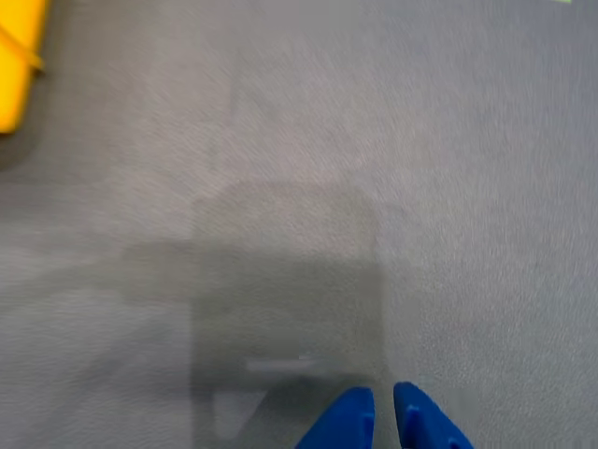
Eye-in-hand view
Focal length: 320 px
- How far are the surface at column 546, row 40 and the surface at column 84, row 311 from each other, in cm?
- 17.8cm.
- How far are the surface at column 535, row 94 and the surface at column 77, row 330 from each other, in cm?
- 16.5cm.
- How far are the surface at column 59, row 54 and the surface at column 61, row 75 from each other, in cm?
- 0.7cm.
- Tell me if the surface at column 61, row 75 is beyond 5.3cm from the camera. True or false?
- True.
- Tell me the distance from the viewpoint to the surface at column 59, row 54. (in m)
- 0.099m.
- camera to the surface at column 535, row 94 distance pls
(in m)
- 0.114m.
